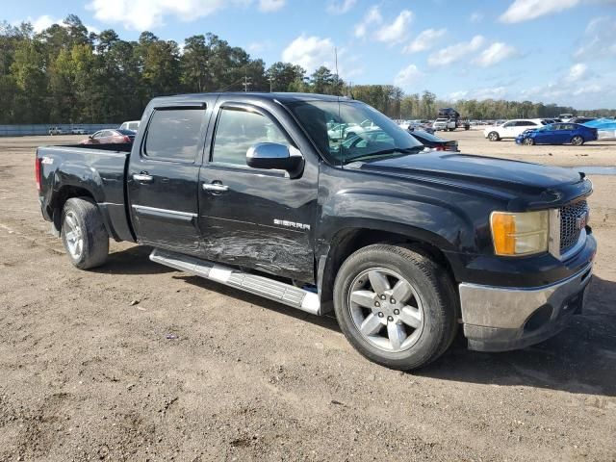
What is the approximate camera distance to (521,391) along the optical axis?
3238 mm

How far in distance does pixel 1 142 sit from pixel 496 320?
56036 mm

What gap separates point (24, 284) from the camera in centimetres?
548

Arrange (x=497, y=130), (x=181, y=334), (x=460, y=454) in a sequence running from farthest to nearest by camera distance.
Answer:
(x=497, y=130)
(x=181, y=334)
(x=460, y=454)

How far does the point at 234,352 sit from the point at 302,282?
78 centimetres

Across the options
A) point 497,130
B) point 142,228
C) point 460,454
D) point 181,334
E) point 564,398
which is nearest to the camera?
point 460,454

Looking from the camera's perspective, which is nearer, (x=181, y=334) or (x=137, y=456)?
(x=137, y=456)

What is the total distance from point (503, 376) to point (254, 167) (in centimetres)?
227

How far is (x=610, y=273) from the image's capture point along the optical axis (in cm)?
545

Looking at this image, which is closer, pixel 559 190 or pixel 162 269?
pixel 559 190

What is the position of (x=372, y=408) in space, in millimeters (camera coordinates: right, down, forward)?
(389, 1063, 3070)

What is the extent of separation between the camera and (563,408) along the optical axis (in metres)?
3.04

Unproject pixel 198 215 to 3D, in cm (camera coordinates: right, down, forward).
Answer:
(-96, -14, 450)

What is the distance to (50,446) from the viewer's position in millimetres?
2744

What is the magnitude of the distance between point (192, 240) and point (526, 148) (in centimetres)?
2590

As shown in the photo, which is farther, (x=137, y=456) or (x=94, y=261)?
(x=94, y=261)

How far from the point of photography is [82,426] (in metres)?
2.91

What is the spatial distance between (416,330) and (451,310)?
0.28 m

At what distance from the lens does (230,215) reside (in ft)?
14.0

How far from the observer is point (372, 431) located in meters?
2.84

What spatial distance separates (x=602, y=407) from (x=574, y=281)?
0.76 meters

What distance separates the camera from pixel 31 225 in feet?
28.0

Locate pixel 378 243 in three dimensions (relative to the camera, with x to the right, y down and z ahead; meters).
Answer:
(0.49, 0.09, 3.54)
